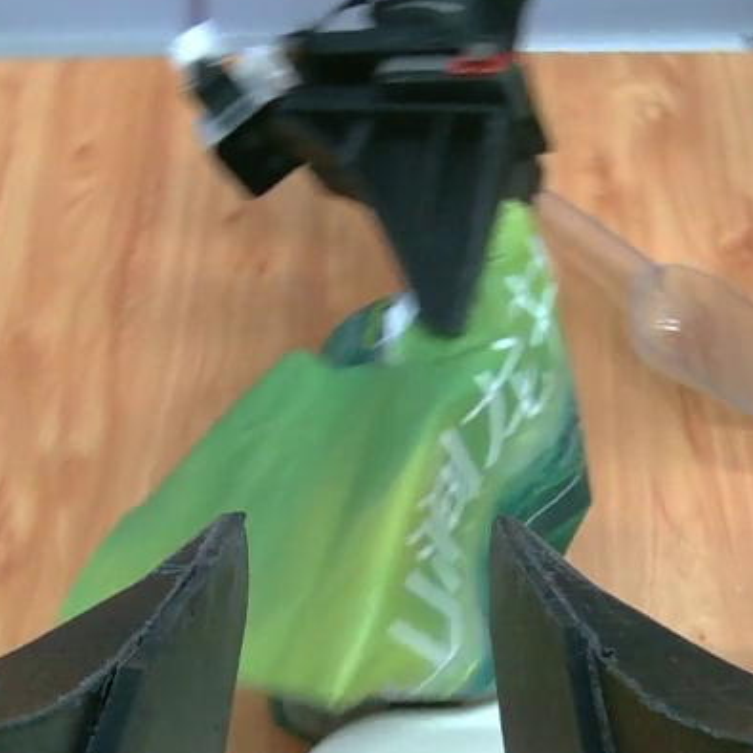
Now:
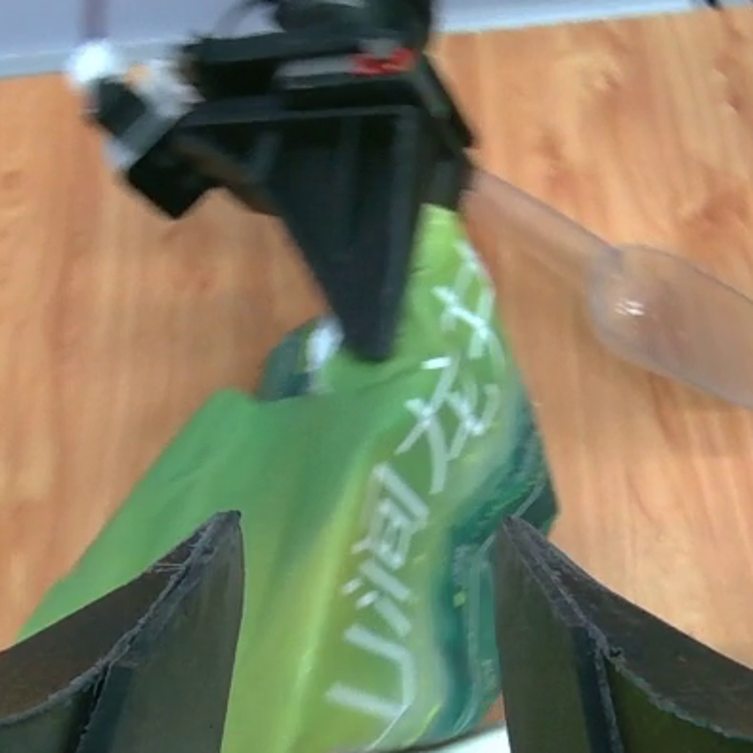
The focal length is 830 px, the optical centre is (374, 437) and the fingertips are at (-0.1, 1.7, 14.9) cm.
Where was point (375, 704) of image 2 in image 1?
[428, 646]
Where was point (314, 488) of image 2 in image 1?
[383, 446]
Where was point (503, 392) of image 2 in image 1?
[558, 379]
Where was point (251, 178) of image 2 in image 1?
[343, 161]
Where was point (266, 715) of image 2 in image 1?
[333, 645]
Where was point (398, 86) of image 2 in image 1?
[491, 87]
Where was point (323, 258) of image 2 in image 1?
[405, 239]
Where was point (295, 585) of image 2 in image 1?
[363, 530]
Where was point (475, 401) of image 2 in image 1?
[534, 384]
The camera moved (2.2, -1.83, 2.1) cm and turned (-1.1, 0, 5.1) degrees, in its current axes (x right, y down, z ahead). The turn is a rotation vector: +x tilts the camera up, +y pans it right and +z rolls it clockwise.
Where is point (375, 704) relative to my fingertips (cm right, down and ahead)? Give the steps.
Same point in image 1: (428, 646)
Lens distortion: small
Without the rotation = (428, 646) rotated by (1.1, 0, -5.1) degrees = (445, 624)
Disparity in y = 624 - 704 = -80 px
Pixels from centre = 624 - 437 = 187 px
Depth = (focal length * move down - pixels from centre * move ahead) / disparity = (830 * (-1.83) - 187 * 2.1) / (-80) = (-1518.9 - 392.7) / (-80) = -1911.6 / (-80) = 23.9 cm
Right of the camera = (x - centre x) * depth / focal length = (375 - 374) * 23.9 / 830 = 0.0 cm
Down from the camera = (y - centre y) * depth / focal length = (704 - 437) * 23.9 / 830 = 7.7 cm
From the fingertips = (right, down, depth) - fingertips = (0.0, 7.7, 23.9) - (-0.1, 1.7, 14.9) = (0.1, 6.0, 9.0) cm
Between the fingers? no
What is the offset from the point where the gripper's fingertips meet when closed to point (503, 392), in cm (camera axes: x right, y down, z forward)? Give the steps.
Same point in image 1: (558, 379)
Lens distortion: small
Without the rotation = (558, 379) rotated by (1.1, 0, -5.1) degrees = (552, 347)
Disparity in x = 552 - 503 = 49 px
Pixels from centre = 552 - 374 = 178 px
Depth = (focal length * move right - pixels from centre * move ahead) / disparity = (830 * 2.2 - 178 * 2.1) / 49 = (1826 - 373.8) / 49 = 1452.2 / 49 = 29.6 cm
Right of the camera = (x - centre x) * depth / focal length = (503 - 374) * 29.6 / 830 = 4.6 cm
Down from the camera = (y - centre y) * depth / focal length = (392 - 437) * 29.6 / 830 = -1.6 cm
From the fingertips = (right, down, depth) - fingertips = (4.6, -1.6, 29.6) - (-0.1, 1.7, 14.9) = (4.7, -3.3, 14.7) cm
Between the fingers? no
